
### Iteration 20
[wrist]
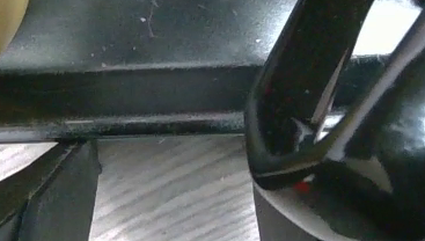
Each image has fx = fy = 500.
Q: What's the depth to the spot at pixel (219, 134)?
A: About 153 millimetres.

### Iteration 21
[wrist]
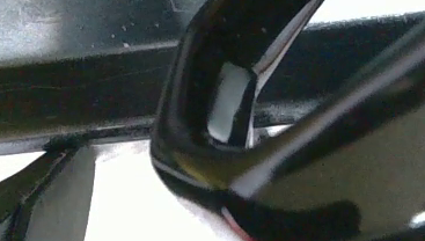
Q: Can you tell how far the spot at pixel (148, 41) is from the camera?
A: About 144 millimetres.
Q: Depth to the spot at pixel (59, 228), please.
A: About 108 millimetres.
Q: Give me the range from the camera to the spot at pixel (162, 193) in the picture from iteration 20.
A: About 156 millimetres.
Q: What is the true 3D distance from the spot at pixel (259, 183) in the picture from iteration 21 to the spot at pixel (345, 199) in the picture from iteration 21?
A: About 11 millimetres.
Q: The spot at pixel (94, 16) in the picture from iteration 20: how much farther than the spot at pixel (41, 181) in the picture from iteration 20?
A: About 38 millimetres.
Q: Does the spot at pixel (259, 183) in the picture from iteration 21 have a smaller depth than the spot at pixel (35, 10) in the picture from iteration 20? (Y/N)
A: Y.
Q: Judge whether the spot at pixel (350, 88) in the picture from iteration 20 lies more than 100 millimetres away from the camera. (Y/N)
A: Y.
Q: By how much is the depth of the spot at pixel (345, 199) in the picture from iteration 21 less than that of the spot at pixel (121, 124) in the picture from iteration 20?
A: 71 millimetres.
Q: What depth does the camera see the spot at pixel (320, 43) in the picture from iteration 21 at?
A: About 141 millimetres.
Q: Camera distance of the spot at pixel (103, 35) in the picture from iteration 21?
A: About 142 millimetres.
